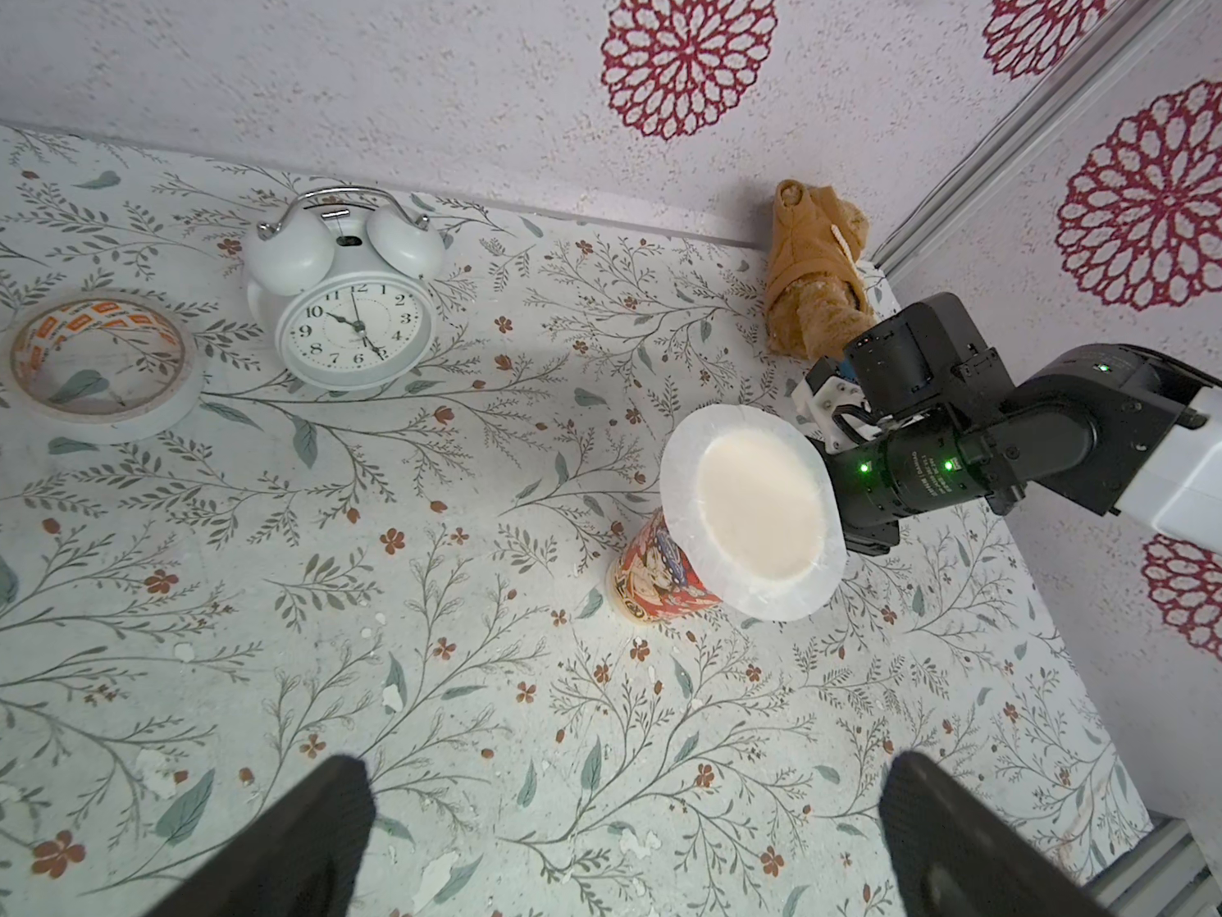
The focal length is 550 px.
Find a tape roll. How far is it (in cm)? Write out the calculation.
Position in the image: (103, 366)
Endpoints: (85, 295), (127, 440)
Size in pixels = √((127 − 85)² + (440 − 295)²) = 151 px
Physical size ≈ 9.6 cm
Depth = focal length × physical size ÷ size in pixels = 550 × 9.6 ÷ 151 = 35.0 cm
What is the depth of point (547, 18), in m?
0.465
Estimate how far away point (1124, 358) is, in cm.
28.2
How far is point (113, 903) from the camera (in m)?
0.264
